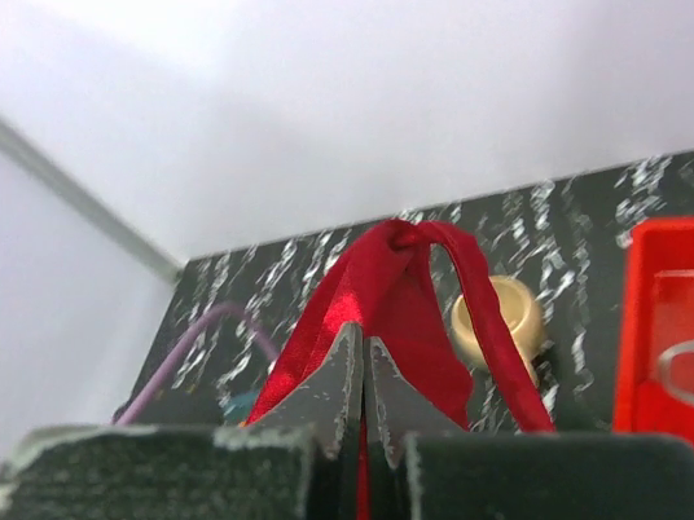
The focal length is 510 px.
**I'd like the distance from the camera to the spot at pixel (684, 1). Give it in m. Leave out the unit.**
0.527

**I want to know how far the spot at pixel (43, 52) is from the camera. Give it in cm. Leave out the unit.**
72.4

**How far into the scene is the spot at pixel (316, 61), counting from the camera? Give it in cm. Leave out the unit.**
66.2

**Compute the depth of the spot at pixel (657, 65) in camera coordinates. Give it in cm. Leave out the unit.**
58.4

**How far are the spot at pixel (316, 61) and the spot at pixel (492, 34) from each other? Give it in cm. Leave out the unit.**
22.0

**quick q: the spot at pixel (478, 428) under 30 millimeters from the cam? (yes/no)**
no

